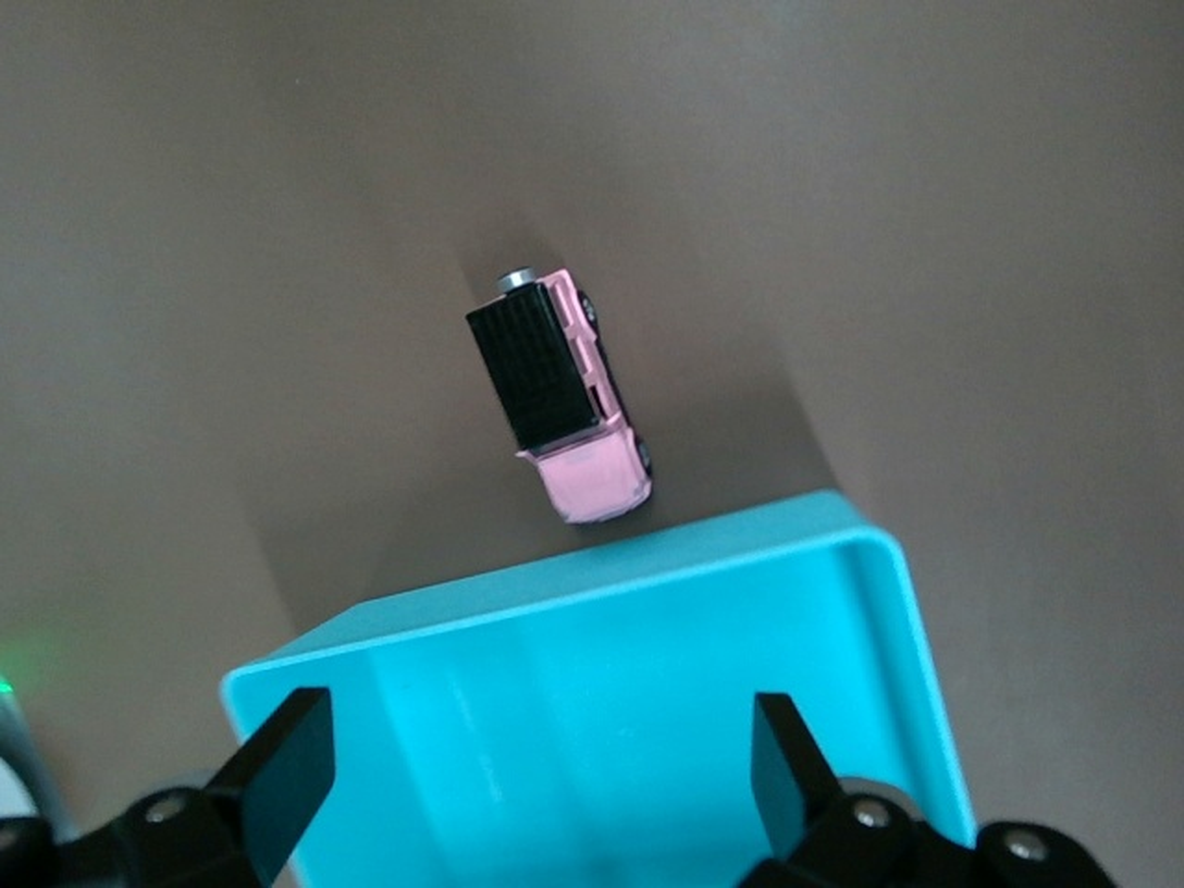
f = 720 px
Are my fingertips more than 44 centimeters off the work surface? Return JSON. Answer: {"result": false}
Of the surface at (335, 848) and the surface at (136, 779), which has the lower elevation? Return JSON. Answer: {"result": "surface at (136, 779)"}
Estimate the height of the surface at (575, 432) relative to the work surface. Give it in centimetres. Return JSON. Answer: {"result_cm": 4.0}
